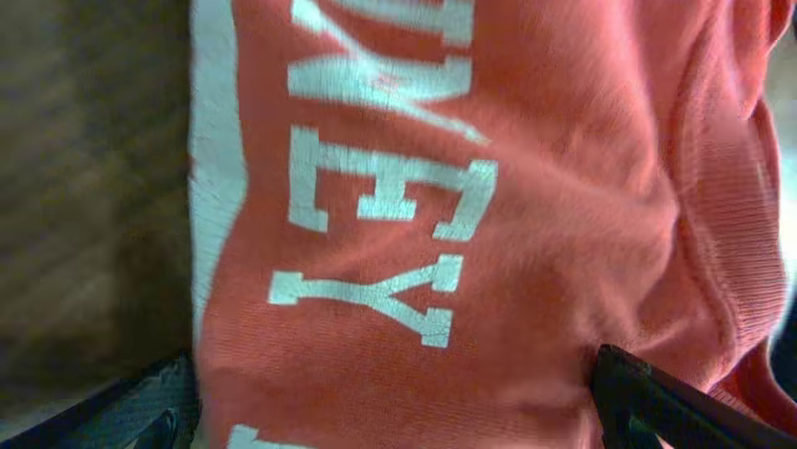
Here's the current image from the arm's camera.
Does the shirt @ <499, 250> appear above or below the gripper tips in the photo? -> above
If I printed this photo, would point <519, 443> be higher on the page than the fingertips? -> no
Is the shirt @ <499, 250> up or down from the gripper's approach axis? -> up
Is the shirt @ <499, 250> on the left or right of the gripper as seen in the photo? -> right
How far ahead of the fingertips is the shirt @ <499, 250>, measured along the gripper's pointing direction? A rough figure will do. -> 1 cm
